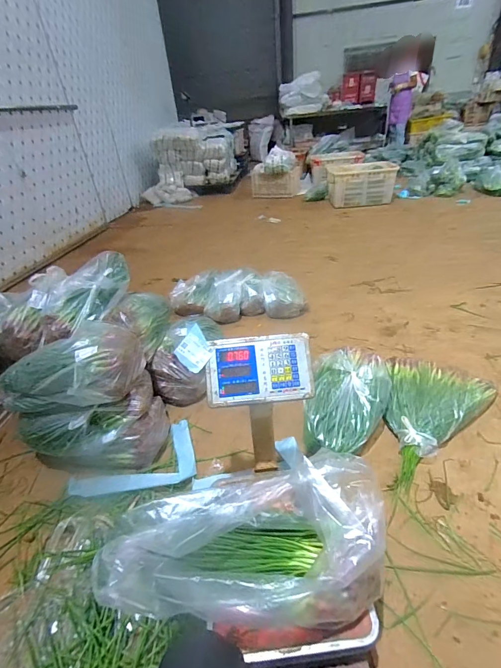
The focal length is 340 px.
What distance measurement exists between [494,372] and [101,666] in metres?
1.552

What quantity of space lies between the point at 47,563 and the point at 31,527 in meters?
0.151

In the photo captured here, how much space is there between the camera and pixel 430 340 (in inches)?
61.71

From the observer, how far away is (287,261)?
97.89 inches

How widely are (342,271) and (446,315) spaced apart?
728 mm

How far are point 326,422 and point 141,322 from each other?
2.495 ft

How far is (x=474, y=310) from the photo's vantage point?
170.1 centimetres

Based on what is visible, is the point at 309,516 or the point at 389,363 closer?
the point at 309,516

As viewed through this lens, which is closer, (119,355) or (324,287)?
(119,355)

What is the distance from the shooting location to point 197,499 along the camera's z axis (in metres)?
0.636

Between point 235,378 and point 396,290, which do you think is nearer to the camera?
point 235,378

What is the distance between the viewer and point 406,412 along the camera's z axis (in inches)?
44.56

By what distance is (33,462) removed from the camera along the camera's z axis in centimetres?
116.1

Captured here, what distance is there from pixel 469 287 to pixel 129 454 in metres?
1.907

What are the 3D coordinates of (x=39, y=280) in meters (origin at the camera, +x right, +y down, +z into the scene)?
(-0.827, -0.211, 1.314)

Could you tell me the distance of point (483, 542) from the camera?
2.823 feet

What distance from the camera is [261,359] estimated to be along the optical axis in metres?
0.752

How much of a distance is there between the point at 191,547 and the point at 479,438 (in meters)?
1.021

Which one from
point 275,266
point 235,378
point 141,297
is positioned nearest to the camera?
point 235,378

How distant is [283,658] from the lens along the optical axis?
546mm

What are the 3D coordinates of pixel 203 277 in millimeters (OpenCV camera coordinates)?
(-271, -328, 1930)

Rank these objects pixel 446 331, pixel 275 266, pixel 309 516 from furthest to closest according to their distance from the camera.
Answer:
1. pixel 275 266
2. pixel 446 331
3. pixel 309 516

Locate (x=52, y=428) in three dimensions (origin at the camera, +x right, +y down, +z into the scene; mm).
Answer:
(-652, 313, 1106)
